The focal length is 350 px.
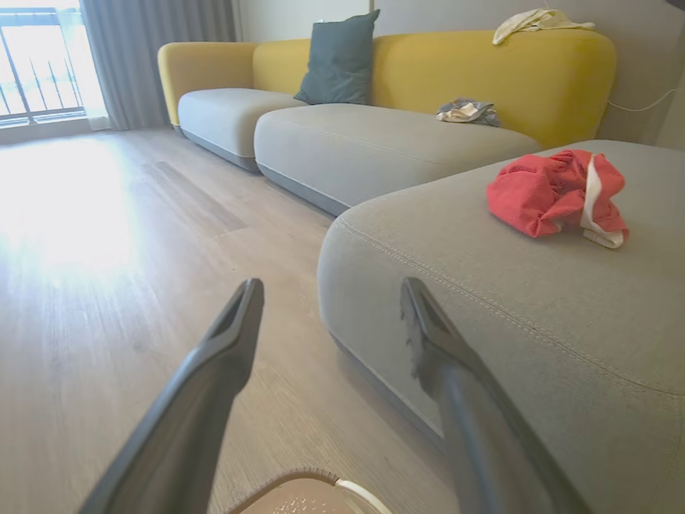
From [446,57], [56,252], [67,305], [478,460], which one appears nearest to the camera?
[478,460]

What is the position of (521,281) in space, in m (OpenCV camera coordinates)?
(0.208, 0.029, 0.407)

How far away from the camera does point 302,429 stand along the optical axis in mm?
633

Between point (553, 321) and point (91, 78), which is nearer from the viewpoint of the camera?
point (553, 321)

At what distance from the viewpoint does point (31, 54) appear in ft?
7.913

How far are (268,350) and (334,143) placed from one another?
73.4 centimetres

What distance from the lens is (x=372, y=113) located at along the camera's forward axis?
4.550 ft

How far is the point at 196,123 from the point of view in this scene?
213.5 cm

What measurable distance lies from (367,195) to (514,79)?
69.6cm

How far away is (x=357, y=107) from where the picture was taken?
60.21 inches

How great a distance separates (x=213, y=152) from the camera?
209.2cm

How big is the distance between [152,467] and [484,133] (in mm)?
1174

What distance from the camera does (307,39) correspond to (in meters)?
2.032

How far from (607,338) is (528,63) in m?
1.189

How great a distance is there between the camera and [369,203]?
615 mm

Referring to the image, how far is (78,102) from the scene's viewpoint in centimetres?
272.0

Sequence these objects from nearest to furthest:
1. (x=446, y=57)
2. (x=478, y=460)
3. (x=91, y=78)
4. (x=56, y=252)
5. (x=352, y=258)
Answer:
1. (x=478, y=460)
2. (x=352, y=258)
3. (x=56, y=252)
4. (x=446, y=57)
5. (x=91, y=78)

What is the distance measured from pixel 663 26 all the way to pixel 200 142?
2239 millimetres

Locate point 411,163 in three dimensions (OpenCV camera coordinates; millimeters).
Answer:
(189, -259, 961)

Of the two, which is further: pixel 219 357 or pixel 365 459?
pixel 365 459

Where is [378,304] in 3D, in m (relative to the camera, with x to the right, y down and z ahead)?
(0.054, 0.071, 0.534)

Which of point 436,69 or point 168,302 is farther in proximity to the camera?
point 436,69

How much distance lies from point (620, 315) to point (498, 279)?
12.3 centimetres
